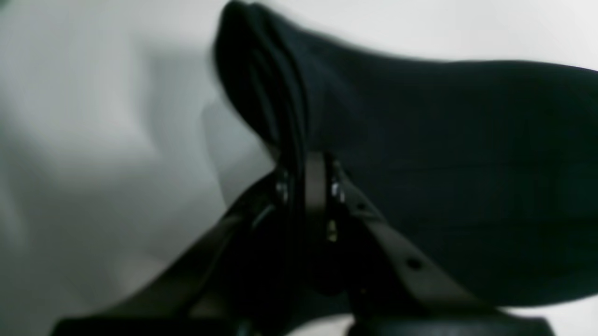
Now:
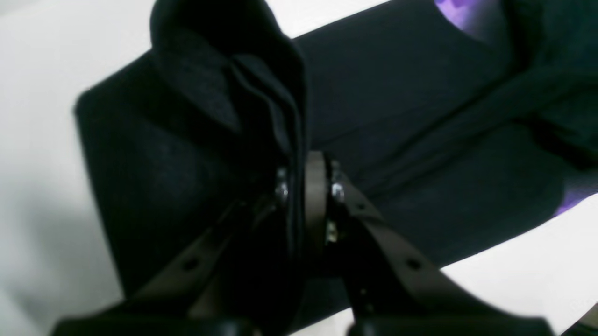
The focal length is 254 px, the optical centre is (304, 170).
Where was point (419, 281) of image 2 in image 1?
on the gripper
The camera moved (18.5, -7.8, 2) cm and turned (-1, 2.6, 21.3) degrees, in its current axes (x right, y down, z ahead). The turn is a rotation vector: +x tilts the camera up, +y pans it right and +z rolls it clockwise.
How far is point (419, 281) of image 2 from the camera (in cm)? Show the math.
Match in image 1: it moves with the camera, so can't triangulate
Depth by eye ≈ 5.6 cm
